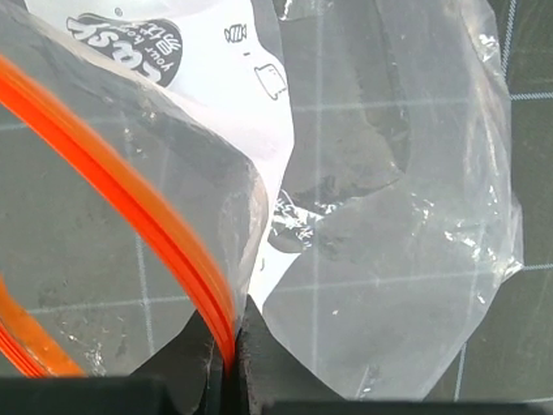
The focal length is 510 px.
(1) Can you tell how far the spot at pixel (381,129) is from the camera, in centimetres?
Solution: 29.7 centimetres
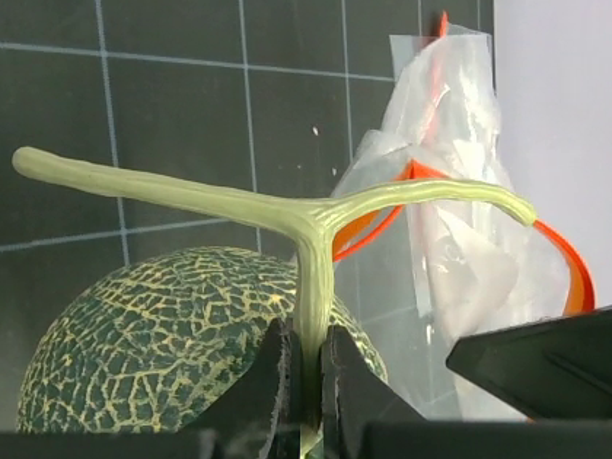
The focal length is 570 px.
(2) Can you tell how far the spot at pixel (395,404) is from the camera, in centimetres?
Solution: 8.9 centimetres
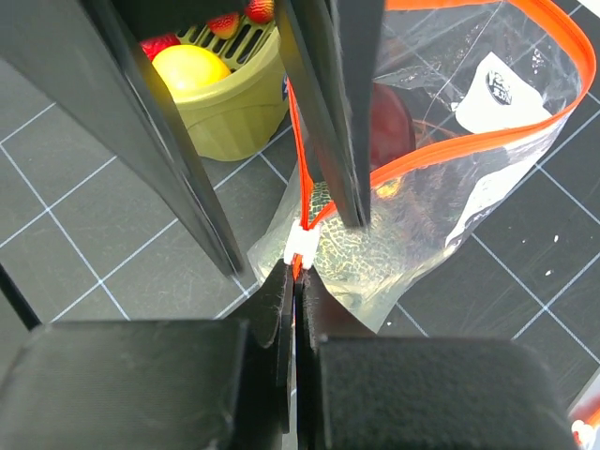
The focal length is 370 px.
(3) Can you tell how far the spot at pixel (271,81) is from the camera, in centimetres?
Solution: 28.8 centimetres
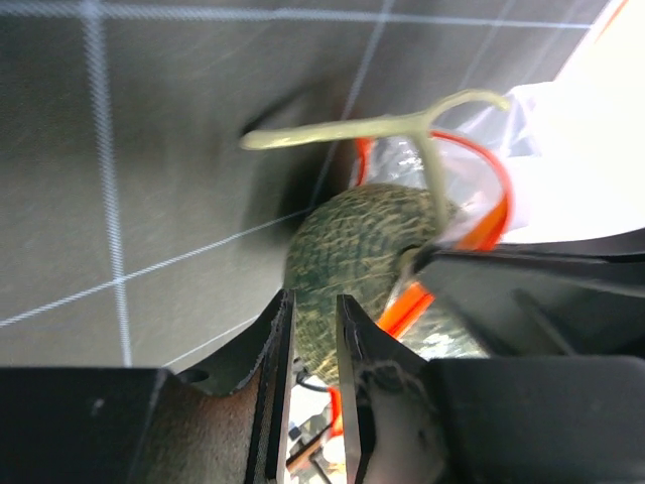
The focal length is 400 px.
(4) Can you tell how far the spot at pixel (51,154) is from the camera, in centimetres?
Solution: 11.0 centimetres
